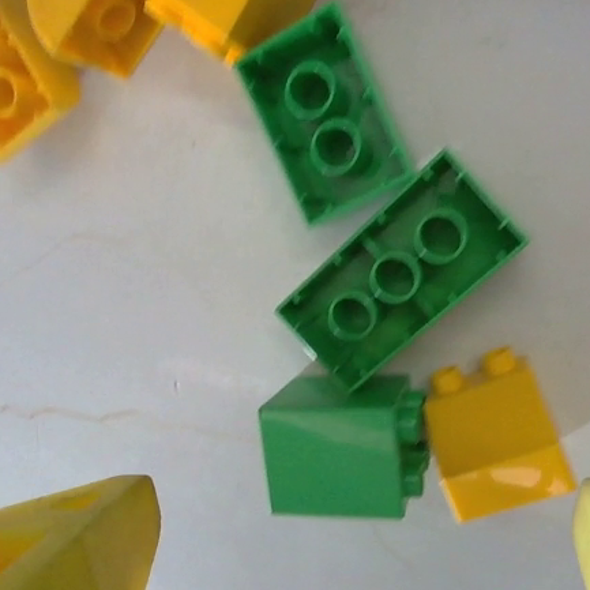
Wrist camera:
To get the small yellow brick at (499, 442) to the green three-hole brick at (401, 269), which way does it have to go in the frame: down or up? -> up
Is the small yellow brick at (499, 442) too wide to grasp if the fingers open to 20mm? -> yes
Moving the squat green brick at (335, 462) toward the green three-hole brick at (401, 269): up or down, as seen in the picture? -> up
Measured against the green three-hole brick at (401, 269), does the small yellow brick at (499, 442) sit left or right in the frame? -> right
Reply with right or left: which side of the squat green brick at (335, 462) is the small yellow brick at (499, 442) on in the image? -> right
